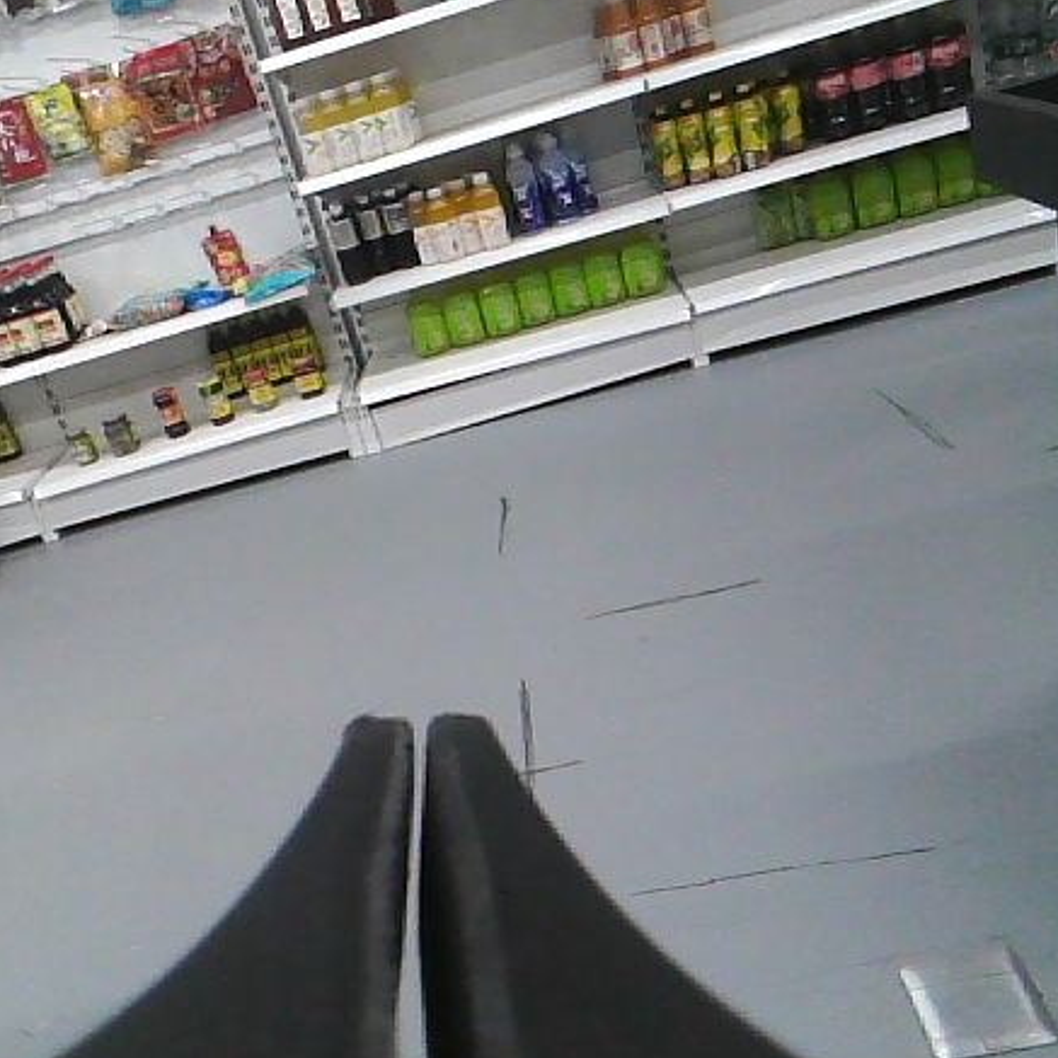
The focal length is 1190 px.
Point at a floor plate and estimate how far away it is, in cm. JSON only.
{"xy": [976, 1001], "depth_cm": 118.0}
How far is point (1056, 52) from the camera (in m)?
2.92
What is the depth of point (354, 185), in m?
3.24
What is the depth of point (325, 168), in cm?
301.8
